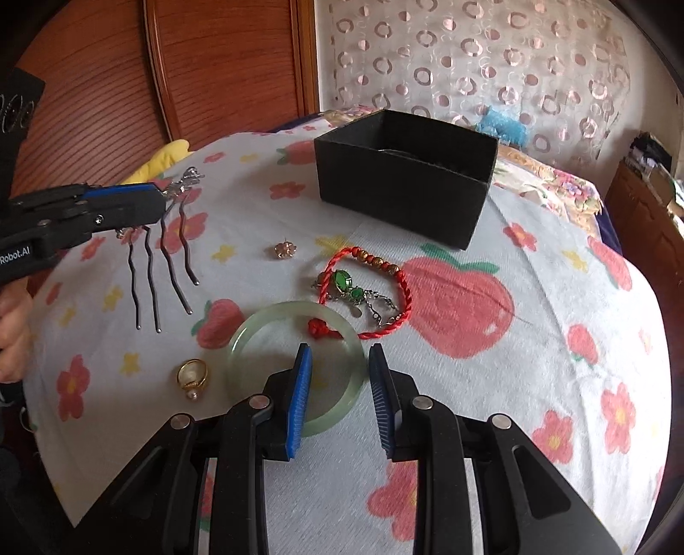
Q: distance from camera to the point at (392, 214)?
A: 186 millimetres
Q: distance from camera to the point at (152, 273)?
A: 172 millimetres
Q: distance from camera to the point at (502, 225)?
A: 194 millimetres
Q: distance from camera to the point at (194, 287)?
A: 162 millimetres
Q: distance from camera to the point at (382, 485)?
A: 90 millimetres
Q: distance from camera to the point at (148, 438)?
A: 97 millimetres
